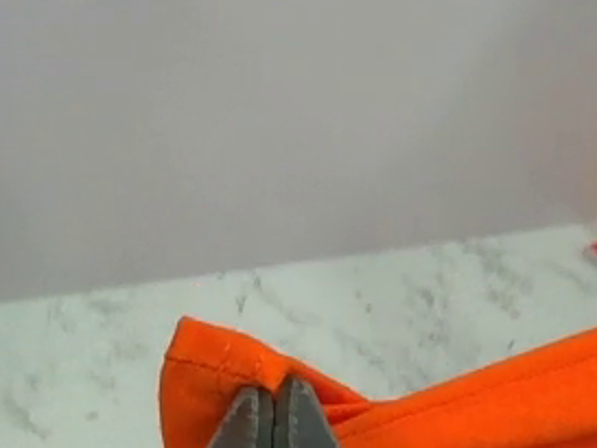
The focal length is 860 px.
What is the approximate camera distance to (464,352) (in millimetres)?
852

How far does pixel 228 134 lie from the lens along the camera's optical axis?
828mm

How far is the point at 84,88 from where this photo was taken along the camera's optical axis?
0.757 m

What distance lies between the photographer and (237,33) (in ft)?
2.529

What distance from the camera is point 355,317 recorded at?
2.897 feet

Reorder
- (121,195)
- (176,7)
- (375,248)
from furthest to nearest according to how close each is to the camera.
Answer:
1. (375,248)
2. (121,195)
3. (176,7)

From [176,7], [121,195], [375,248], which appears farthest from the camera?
[375,248]

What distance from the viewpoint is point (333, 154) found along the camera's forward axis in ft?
2.885

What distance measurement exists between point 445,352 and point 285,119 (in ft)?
0.914

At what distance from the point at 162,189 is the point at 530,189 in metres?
0.422

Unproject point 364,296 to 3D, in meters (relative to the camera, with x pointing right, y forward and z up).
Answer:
(0.069, 0.910, -0.077)

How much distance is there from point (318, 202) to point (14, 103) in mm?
323

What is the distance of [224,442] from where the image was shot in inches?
4.26

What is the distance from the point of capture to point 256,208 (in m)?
0.891

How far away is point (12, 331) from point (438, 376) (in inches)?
16.48

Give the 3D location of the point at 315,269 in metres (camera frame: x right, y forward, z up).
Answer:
(0.019, 0.939, -0.051)

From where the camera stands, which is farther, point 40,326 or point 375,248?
point 375,248

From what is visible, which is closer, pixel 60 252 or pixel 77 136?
pixel 77 136

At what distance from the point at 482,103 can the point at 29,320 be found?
509 millimetres

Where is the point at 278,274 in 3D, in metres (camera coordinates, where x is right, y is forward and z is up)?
(-0.022, 0.931, -0.056)

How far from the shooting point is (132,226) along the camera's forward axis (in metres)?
0.858

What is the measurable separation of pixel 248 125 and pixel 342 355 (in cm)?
24.0
